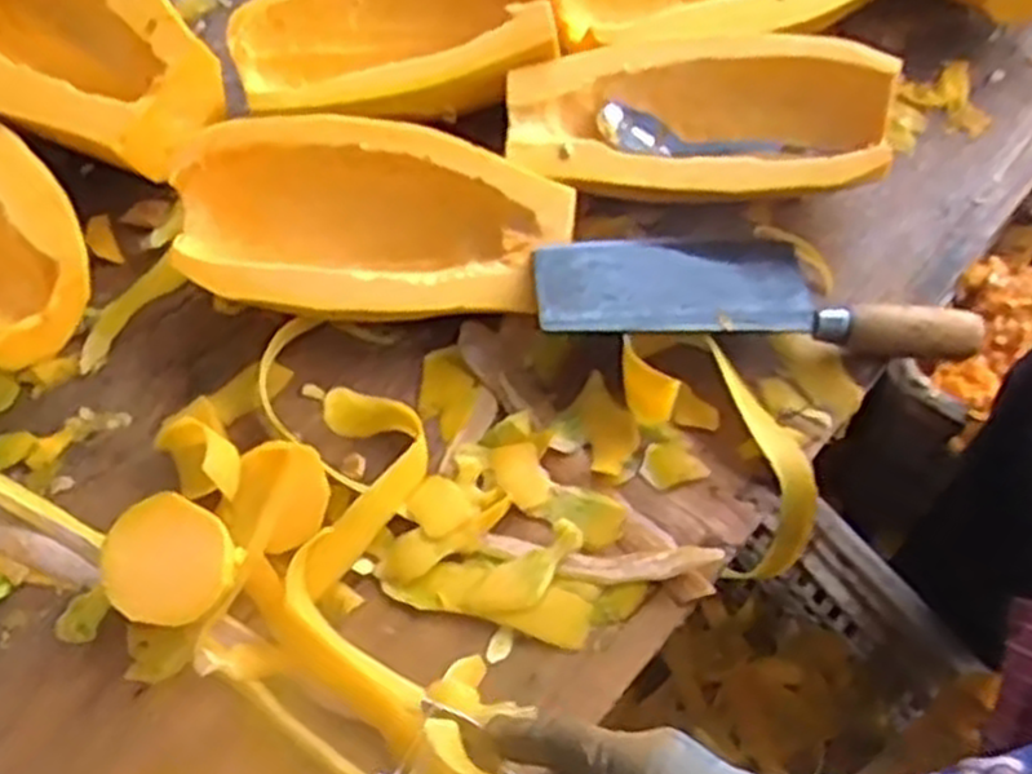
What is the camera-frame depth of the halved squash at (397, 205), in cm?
60.8
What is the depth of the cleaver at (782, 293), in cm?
60.9
